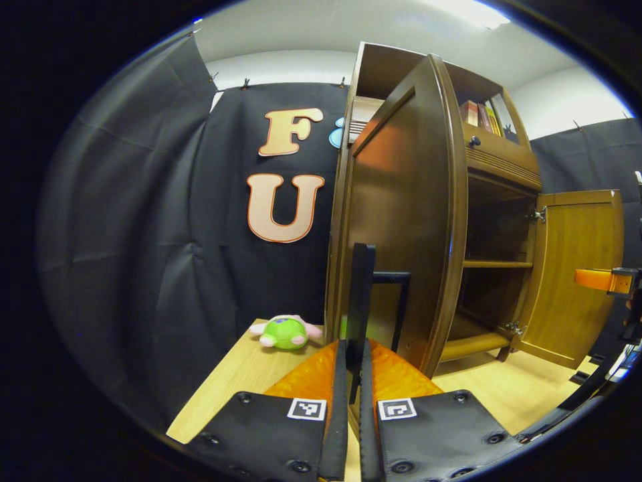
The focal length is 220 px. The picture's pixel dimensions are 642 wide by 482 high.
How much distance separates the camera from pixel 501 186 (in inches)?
14.35

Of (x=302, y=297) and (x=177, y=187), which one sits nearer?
(x=177, y=187)

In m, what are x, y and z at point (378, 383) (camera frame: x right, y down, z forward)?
(0.024, 0.077, 0.077)

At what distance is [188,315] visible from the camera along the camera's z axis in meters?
0.706

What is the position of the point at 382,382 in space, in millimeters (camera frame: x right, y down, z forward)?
(27, 77, 78)

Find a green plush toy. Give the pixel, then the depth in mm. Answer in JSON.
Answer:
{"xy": [285, 331], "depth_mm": 588}

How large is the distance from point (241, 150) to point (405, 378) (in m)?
1.049

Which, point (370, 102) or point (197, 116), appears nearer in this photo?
point (370, 102)

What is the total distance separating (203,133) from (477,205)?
1242 millimetres

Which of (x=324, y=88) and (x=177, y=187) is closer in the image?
(x=177, y=187)

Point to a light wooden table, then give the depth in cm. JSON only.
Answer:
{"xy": [239, 374], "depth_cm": 41.4}

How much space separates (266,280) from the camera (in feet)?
2.982

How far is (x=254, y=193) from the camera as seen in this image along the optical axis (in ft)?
2.825

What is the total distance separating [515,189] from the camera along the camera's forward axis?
0.361m

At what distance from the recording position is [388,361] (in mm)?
98

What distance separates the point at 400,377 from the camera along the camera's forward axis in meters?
0.081

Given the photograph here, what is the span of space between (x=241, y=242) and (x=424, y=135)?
871mm

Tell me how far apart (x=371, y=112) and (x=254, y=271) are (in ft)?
2.653

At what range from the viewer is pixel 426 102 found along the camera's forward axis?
0.132 metres
